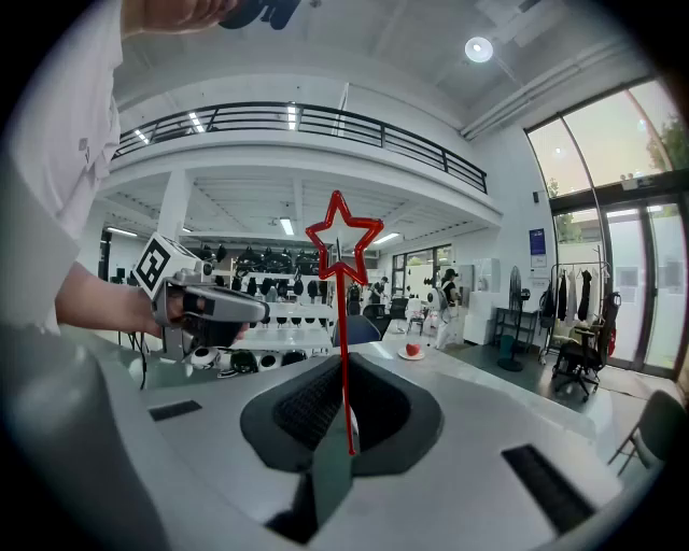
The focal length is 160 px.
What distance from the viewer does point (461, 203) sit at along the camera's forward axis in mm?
2253

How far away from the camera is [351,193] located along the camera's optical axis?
2.68m

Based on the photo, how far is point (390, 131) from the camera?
2.16 m

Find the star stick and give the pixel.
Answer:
[342,242]

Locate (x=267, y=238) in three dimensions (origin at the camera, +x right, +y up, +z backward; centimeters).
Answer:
(-87.7, 40.9, -168.8)

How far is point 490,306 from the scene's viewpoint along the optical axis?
7.965ft

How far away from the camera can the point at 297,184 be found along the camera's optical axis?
6.912 ft

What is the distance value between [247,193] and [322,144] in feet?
6.14

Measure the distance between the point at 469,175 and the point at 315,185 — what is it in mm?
3203

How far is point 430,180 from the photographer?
2.08m

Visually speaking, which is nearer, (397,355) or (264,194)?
(397,355)

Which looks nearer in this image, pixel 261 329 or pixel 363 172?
pixel 363 172

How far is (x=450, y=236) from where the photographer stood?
3907 mm

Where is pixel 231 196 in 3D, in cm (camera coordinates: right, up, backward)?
(-223.9, 154.4, -262.7)

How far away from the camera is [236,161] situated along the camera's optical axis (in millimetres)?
1451

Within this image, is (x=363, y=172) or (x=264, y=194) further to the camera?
(x=264, y=194)

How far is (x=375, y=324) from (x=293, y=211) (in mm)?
2946

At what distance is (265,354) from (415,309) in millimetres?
4249
